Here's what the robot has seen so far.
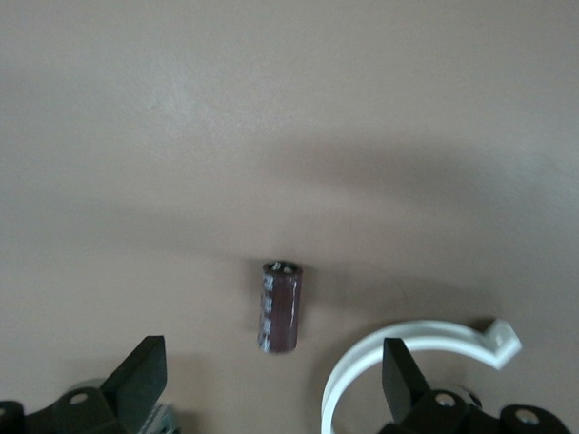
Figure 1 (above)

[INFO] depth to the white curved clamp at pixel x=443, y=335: 26.5 centimeters
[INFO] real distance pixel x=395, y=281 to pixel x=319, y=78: 15.6 centimeters
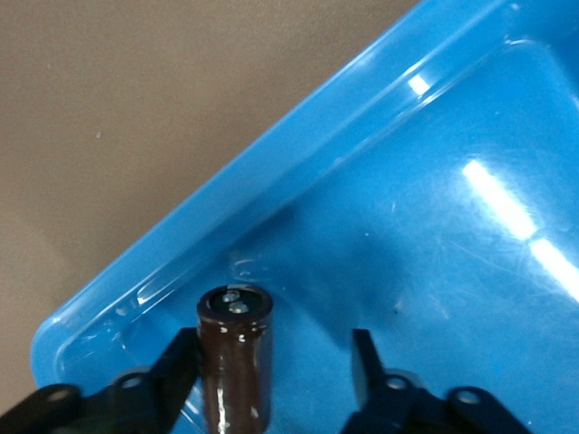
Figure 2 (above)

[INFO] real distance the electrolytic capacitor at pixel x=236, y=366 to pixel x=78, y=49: 13.5 centimeters
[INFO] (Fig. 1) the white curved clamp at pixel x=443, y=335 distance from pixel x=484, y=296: 4.4 centimeters
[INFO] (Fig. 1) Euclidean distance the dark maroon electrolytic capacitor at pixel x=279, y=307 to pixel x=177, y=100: 16.1 centimeters
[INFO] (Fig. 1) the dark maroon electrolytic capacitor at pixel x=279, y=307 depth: 25.5 centimeters
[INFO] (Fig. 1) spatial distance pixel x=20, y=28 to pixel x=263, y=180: 19.5 centimeters
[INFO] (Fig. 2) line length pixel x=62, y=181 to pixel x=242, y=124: 8.8 centimeters
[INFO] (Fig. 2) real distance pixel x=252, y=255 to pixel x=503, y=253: 9.6 centimeters
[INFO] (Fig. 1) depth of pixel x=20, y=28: 25.6 centimeters
